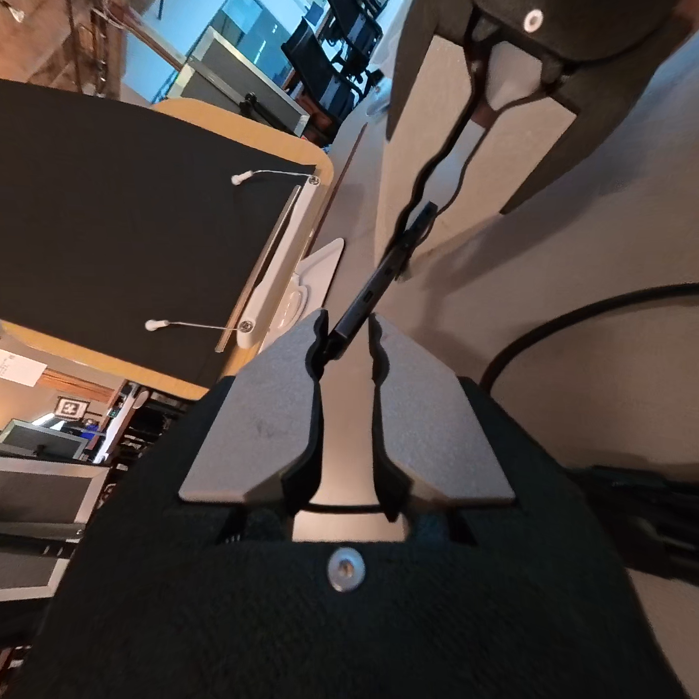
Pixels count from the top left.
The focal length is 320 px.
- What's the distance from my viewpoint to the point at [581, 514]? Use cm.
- 6.1 cm
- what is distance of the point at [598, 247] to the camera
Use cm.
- 17.8 cm
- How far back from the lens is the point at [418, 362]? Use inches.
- 3.9 in
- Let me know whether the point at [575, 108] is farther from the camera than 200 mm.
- Nope
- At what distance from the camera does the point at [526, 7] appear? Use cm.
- 11.1 cm
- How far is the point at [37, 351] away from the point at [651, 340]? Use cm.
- 686.6 cm
